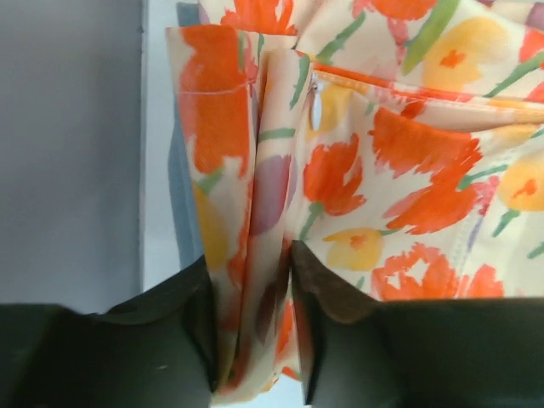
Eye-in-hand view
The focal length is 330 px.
forward gap from fingertips along the approach axis to the cloth at <369, 131> ... 30 millimeters
L/R offset from the jaws to the cloth at <369, 131> ... right: 45 millimeters
